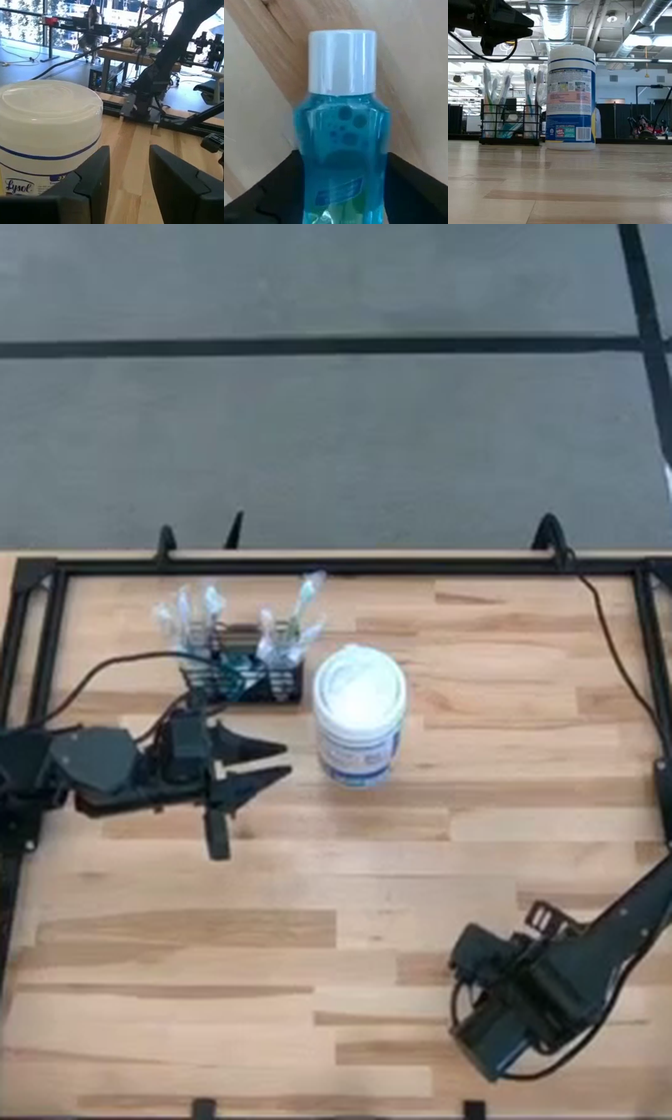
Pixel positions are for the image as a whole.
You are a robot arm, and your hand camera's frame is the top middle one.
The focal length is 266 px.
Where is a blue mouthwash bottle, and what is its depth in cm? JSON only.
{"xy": [341, 149], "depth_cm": 8.8}
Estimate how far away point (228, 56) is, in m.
0.094
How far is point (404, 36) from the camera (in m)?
0.097
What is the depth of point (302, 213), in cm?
8.9
